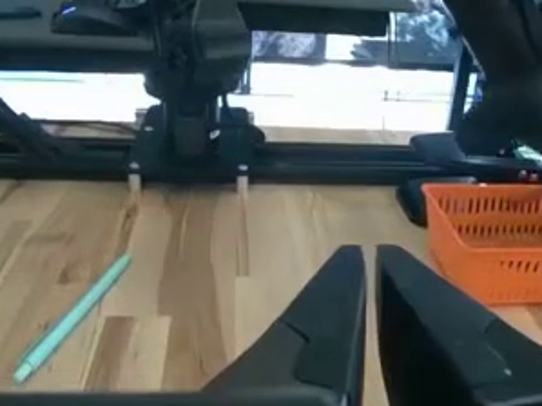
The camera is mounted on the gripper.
> Pixel column 499, row 118 is less than 700 mm from camera, true?
yep
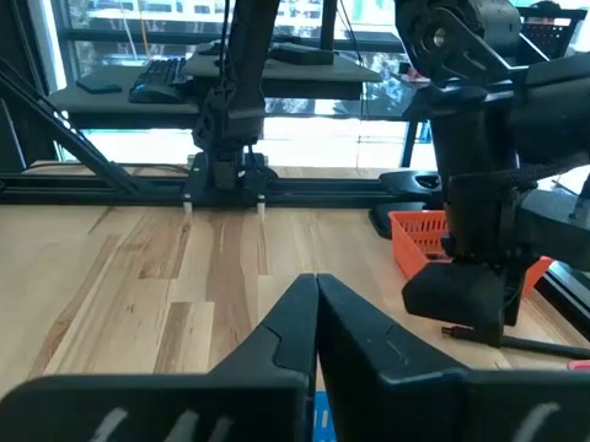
> Pixel column 21, row 310 is less than 780 mm from camera, true?
yep
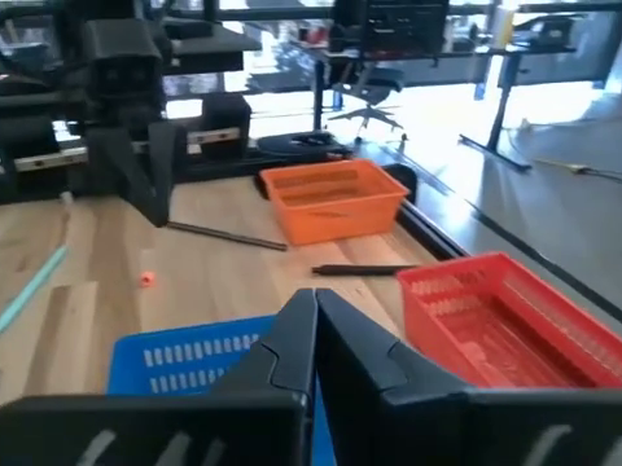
> Pixel column 483, row 136 is less than 9000 mm from camera, true?
yep
